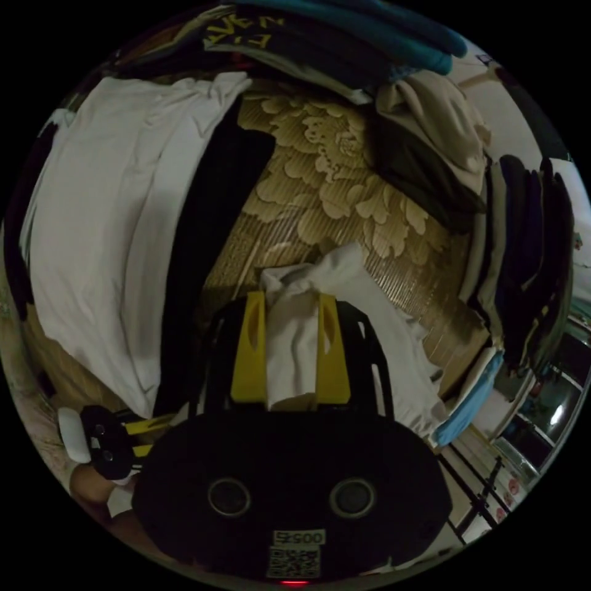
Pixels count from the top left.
quick q: point <367, 234> under 40 cm from the cam?
Answer: yes
For this image, determine the depth of point <399, 218>. (in cm) A rough figure will do.
Answer: 19 cm
Would you say point <340, 188> sits under 29 cm away from the camera?
Answer: yes
